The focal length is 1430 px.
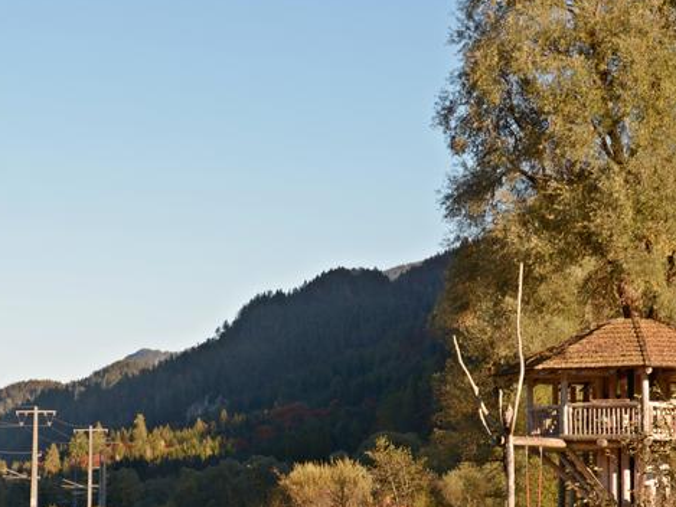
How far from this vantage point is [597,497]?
1278 cm

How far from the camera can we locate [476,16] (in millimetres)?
37008

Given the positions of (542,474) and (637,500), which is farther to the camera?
(542,474)

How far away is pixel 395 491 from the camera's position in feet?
124

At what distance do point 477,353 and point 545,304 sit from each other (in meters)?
5.33

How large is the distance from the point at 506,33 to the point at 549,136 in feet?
8.85

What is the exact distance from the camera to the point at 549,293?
3559cm

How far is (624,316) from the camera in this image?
119 ft

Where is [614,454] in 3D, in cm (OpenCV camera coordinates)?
(665, 483, 3419)

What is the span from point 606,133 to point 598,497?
2353 centimetres

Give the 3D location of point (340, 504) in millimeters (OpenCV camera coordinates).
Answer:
(81, 6749, 38247)

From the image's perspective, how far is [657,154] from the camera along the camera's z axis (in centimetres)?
3359

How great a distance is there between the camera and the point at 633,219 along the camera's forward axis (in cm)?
3321

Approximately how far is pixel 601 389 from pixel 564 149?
606 centimetres

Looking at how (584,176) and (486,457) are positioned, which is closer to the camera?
(584,176)

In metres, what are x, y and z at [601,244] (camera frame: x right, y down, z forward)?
(6.33, -0.22, 34.26)

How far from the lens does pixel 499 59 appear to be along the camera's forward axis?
34.9 m

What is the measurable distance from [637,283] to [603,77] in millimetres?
5181

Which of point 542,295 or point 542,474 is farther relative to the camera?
point 542,474

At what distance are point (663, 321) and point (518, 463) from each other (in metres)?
9.27

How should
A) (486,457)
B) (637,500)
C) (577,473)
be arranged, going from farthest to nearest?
(486,457) > (577,473) > (637,500)

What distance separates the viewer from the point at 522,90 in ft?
116

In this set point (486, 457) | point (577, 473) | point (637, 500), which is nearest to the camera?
point (637, 500)
